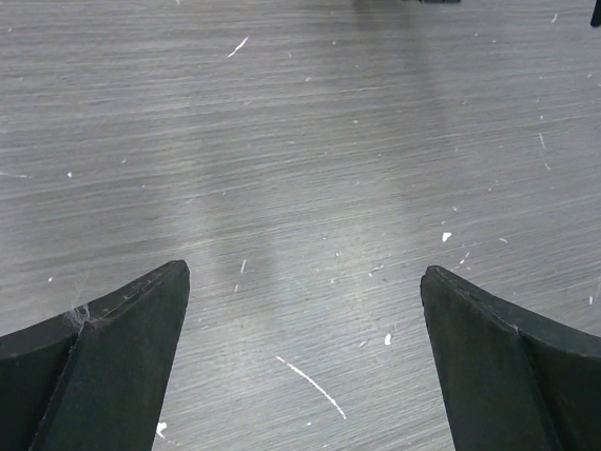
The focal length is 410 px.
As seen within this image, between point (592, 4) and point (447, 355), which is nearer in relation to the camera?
point (447, 355)

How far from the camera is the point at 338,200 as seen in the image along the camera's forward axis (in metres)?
0.342

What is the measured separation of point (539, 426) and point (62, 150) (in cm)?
31.1

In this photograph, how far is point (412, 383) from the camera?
13.76 inches

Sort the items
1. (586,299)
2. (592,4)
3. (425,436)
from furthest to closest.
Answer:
(592,4)
(586,299)
(425,436)

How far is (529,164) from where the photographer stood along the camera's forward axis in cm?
40.3

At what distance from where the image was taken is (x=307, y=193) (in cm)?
33.5

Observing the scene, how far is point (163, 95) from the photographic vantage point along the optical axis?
0.308m

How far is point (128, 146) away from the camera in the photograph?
0.981 feet

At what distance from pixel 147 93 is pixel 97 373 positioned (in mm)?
263

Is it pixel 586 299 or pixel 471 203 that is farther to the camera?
pixel 586 299

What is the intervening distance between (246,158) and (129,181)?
87 mm

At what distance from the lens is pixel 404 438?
0.343 metres

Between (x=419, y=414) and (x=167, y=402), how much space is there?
0.677 feet

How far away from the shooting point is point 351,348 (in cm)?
33.6

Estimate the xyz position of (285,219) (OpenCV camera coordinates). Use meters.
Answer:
(-0.012, -0.005, 0.328)

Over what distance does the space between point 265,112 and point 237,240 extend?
0.105 metres

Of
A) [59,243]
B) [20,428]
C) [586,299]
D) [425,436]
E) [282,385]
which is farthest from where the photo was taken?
[586,299]

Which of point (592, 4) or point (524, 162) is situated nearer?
point (524, 162)

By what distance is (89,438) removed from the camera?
84 millimetres

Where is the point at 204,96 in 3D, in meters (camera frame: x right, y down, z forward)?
(-0.074, -0.100, 0.317)

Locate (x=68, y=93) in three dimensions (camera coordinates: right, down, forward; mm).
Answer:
(-164, -93, 290)

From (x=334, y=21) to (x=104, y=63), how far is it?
0.190m
